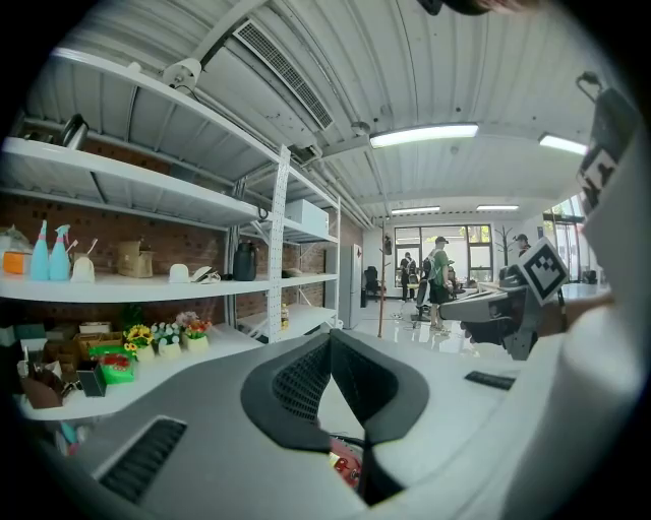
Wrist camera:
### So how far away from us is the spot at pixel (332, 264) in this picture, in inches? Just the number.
107.8

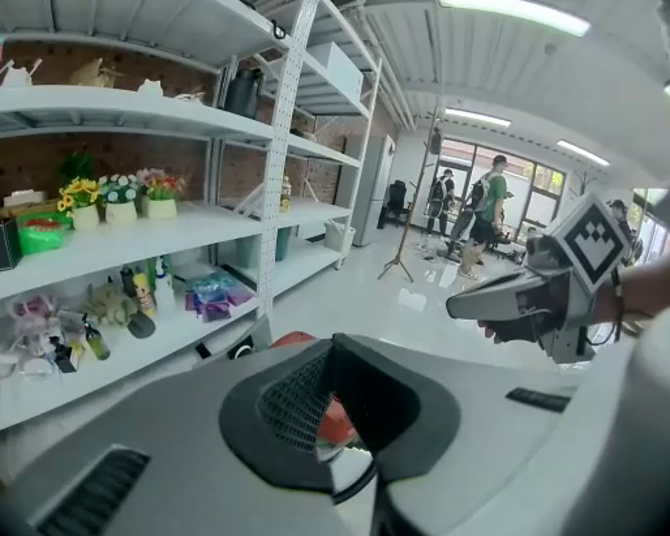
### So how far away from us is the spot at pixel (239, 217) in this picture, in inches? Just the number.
34.3

